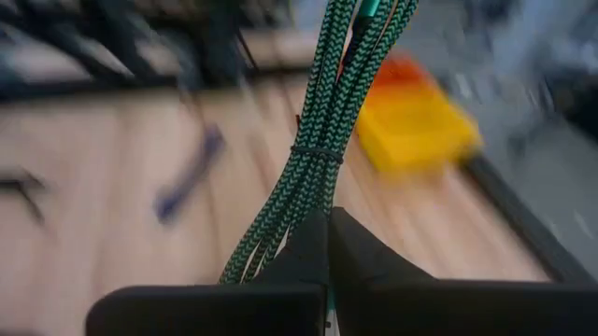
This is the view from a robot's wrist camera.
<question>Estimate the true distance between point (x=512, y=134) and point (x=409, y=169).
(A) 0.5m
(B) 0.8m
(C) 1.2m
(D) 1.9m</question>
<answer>(D)</answer>
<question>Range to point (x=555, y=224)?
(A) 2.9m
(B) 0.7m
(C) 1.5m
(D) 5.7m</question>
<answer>(C)</answer>
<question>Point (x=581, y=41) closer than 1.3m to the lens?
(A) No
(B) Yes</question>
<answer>(A)</answer>
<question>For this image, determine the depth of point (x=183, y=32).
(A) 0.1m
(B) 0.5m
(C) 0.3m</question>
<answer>(B)</answer>
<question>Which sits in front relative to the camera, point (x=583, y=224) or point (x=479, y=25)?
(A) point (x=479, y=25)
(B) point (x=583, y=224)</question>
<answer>(B)</answer>
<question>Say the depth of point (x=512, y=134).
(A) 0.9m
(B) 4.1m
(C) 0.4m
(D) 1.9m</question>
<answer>(D)</answer>
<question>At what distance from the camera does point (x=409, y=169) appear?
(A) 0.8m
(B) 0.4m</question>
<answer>(B)</answer>
